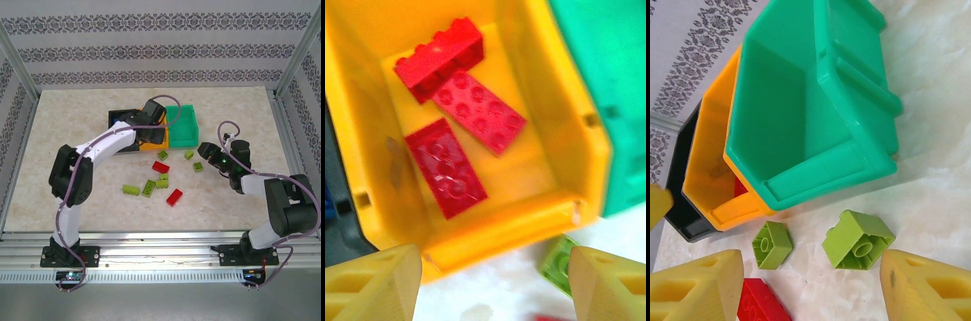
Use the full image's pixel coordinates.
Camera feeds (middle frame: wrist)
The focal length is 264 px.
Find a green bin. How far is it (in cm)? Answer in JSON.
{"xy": [644, 100], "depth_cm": 20.6}
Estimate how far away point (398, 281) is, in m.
0.075
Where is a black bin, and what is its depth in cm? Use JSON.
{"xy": [330, 234], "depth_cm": 19.4}
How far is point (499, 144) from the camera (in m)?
0.184
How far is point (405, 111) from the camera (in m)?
0.202
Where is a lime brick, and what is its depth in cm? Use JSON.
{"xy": [555, 264], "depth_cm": 17.5}
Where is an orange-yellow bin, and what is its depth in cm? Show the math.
Location: (577, 127)
Edges: (340, 148), (582, 80)
Span in pixels = sqrt((582 - 340)^2 + (148 - 80)^2) = 251 px
Actual span ≈ 12.1 cm
Depth = focal length * actual span / span in pixels = 264 * 12.1 / 251 = 12.7 cm
